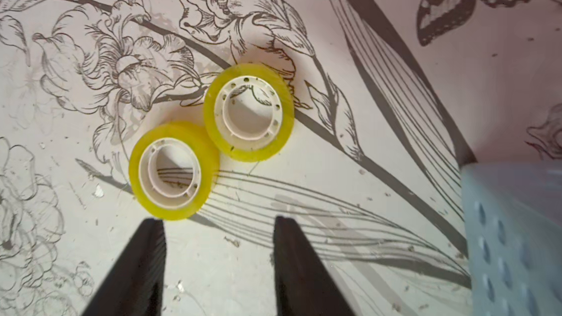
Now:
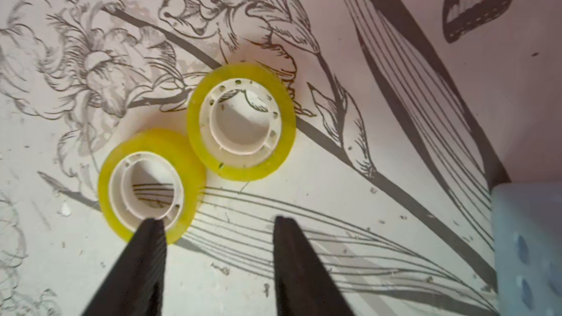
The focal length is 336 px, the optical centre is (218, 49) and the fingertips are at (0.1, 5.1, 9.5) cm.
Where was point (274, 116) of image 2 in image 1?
[276, 109]
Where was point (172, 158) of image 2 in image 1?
[191, 143]
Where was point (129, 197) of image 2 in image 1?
[155, 178]
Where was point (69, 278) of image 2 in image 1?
[101, 251]
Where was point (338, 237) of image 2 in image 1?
[332, 212]
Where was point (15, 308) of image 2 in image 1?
[54, 279]
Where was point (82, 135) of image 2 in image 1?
[114, 127]
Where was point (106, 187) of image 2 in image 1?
[135, 170]
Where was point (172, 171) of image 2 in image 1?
[191, 154]
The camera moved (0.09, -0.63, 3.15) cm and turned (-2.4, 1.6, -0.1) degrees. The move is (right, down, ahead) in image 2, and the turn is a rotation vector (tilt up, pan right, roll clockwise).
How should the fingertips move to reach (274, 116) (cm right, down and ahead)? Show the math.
In image 1: (276, 109)
Lens distortion: small
Corrected for the turn = (276, 109) rotated by (2.4, -1.6, 0.1) degrees = (266, 94)
Disparity in y = 94 − 116 = -22 px
Pixels from centre = 94 − 49 = 45 px
Depth = (focal length × move down − pixels from centre × move ahead) / disparity = (336 × (-0.63) − 45 × 3.15) / (-22) = (-211.68 − 141.75) / (-22) = -353.43 / (-22) = 16.1 cm
Right of the camera ≈ 2.7 cm
Down from the camera ≈ 3.0 cm
Offset = (right, down, depth) − fingertips = (2.7, 3.0, 16.1) − (0.1, 5.1, 9.5) = (2.6, -2.1, 6.6) cm
Would closing now pinch that exact spot? no
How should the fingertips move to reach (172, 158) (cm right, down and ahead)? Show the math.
In image 1: (191, 143)
Lens distortion: small
Corrected for the turn = (191, 143) rotated by (2.4, -1.6, 0.1) degrees = (182, 128)
Disparity in y = 128 − 158 = -30 px
Pixels from centre = 128 − 49 = 79 px
Depth = (focal length × move down − pixels from centre × move ahead) / disparity = (336 × (-0.63) − 79 × 3.15) / (-30) = (-211.68 − 248.85) / (-30) = -460.53 / (-30) = 15.4 cm
Right of the camera ≈ -2.1 cm
Down from the camera ≈ 4.7 cm
Offset = (right, down, depth) − fingertips = (-2.1, 4.7, 15.4) − (0.1, 5.1, 9.5) = (-2.2, -0.4, 5.9) cm
Would closing now pinch that exact spot? no
